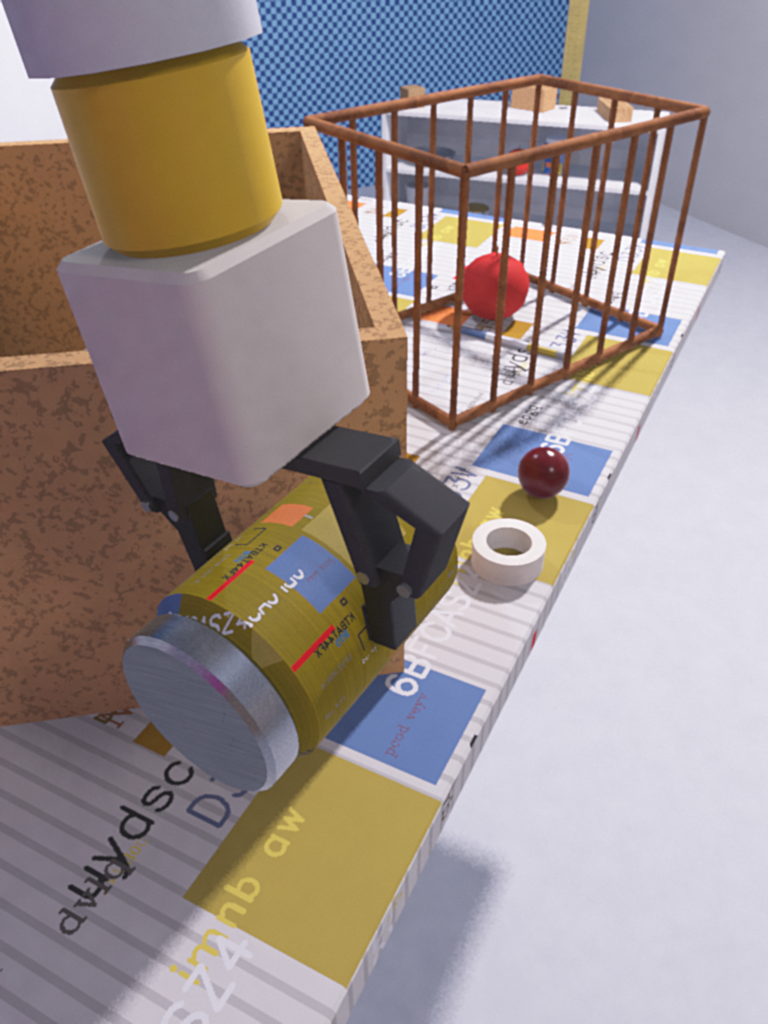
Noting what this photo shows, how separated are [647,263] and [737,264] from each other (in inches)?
117.05

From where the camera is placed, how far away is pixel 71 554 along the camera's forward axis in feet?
1.343

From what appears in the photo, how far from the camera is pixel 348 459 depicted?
0.234m

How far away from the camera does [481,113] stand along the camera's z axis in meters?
2.226

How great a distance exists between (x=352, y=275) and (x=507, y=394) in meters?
0.335

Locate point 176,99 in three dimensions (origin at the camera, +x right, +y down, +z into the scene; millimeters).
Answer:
(-47, -93, 186)

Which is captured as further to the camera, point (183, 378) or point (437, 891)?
point (437, 891)

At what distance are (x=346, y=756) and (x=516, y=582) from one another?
17.6cm

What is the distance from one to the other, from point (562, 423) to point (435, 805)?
399mm

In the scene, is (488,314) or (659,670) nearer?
(488,314)

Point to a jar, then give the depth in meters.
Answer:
[264,645], 0.252 meters

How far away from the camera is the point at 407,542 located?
0.968 feet

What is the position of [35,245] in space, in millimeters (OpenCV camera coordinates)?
(-289, -221, 689)

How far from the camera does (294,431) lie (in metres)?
0.233

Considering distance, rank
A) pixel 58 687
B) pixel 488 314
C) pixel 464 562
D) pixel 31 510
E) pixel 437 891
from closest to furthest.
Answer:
pixel 31 510 → pixel 58 687 → pixel 464 562 → pixel 488 314 → pixel 437 891

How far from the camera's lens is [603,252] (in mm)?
1058

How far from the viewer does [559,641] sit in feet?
5.684

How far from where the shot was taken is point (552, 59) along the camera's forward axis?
4.350m
